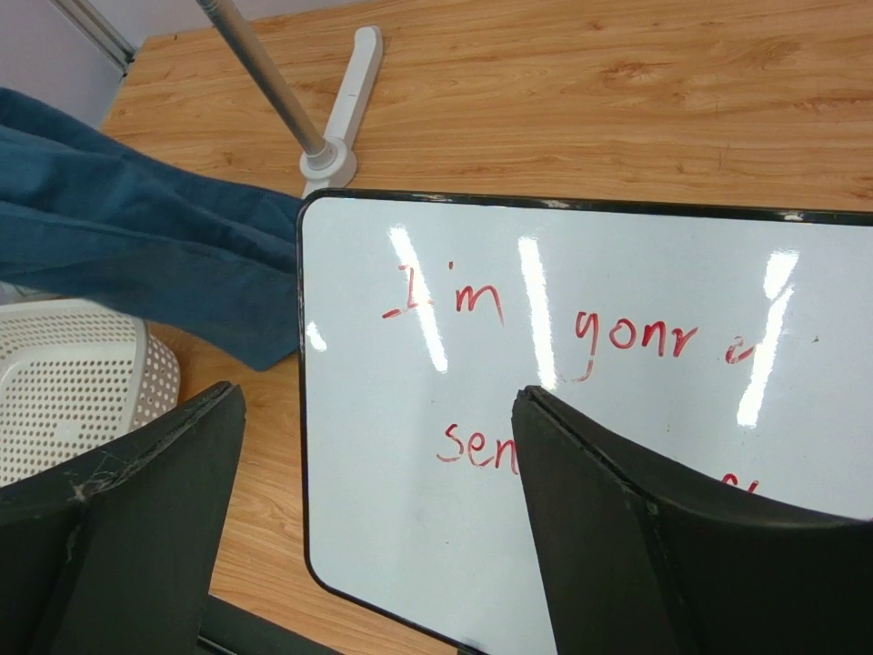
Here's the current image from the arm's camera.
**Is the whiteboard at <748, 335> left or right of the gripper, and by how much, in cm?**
17.2 cm to the right.

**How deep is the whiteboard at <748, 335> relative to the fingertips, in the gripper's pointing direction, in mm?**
85 mm.

